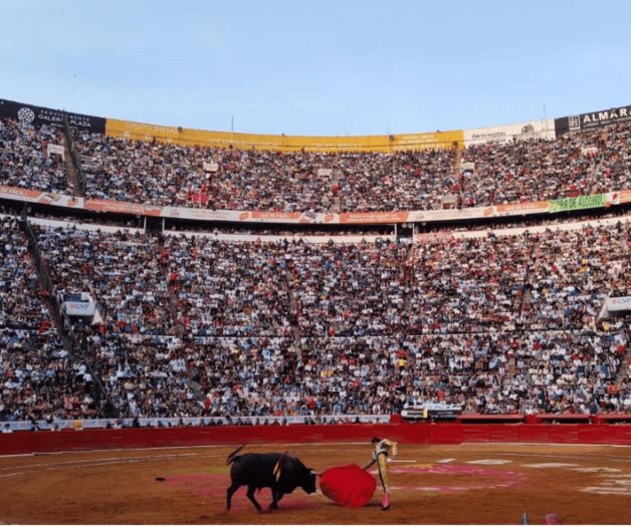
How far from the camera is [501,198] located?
168ft

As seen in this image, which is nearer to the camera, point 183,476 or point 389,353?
point 183,476

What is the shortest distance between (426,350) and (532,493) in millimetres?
25706

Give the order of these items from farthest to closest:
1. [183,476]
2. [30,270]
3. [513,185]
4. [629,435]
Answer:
[513,185]
[30,270]
[629,435]
[183,476]

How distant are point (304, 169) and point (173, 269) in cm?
1704

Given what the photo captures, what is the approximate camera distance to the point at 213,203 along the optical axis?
52.6 m

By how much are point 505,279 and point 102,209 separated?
27027 millimetres

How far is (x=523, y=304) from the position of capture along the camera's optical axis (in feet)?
142

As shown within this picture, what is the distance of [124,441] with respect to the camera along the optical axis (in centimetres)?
3291

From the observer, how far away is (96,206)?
48250 mm

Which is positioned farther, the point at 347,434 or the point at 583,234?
the point at 583,234

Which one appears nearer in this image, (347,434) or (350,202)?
(347,434)

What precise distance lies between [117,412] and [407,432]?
14370 mm

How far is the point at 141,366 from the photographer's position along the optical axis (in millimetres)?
38500

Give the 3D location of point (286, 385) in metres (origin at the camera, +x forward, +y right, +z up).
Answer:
(39.88, -1.60, -6.87)

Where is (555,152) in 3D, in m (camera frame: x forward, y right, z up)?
(54.09, 18.15, 8.41)

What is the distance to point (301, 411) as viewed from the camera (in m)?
38.8

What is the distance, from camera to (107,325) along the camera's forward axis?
40.2 meters

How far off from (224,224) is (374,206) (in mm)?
11274

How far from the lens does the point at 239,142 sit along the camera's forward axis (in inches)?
2408

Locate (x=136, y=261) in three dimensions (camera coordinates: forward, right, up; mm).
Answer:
(46094, -11573, 97)

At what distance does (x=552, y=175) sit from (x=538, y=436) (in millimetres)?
24211

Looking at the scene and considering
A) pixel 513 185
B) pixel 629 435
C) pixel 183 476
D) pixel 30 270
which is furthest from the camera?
pixel 513 185
